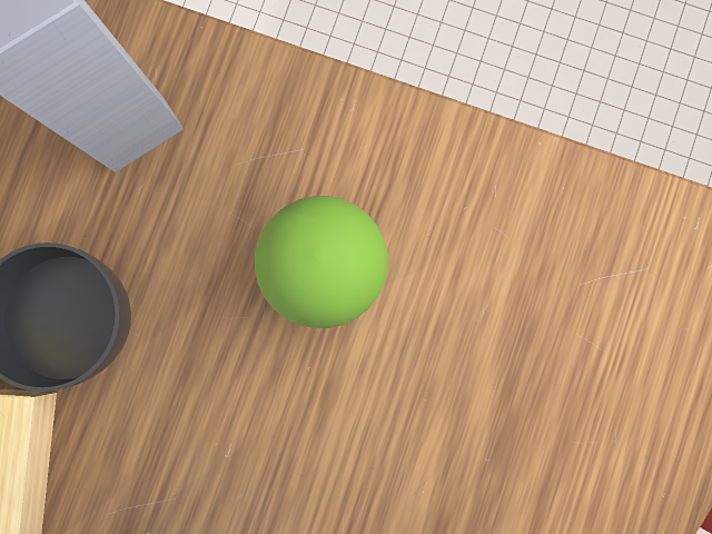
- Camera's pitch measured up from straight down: 5°
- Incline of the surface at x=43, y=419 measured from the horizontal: 90°
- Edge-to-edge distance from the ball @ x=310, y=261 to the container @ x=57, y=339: 5.7 cm
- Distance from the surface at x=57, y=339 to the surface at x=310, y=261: 12.6 cm
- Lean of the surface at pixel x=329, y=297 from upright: 53°
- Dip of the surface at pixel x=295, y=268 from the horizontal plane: 22°
